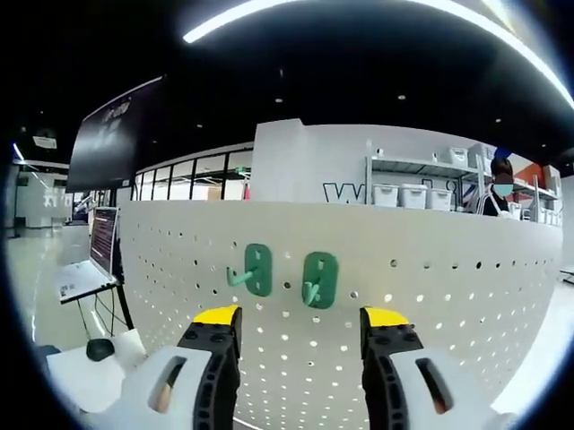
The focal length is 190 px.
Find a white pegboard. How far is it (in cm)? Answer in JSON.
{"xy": [430, 296], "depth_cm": 10.8}
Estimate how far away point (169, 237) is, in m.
0.19
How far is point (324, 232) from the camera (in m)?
0.13
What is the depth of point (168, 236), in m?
0.19
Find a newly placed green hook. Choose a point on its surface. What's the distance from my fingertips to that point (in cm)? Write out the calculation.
Where the fingertips would meet: pixel (313, 297), depth ≈ 12.8 cm
Newly placed green hook: pixel (318, 279), depth ≈ 13.4 cm
Forward = object depth - fingertip depth = 13.4 - 12.8 = 0.6 cm
Right of the fingertips ≈ 0.4 cm
Down from the fingertips ≈ -1.2 cm
Total distance = √(forward² + right² + down²) = √(0.6² + 0.4² + (-1.2)²) = 1.4 cm
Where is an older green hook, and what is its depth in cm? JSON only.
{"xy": [254, 269], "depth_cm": 15.0}
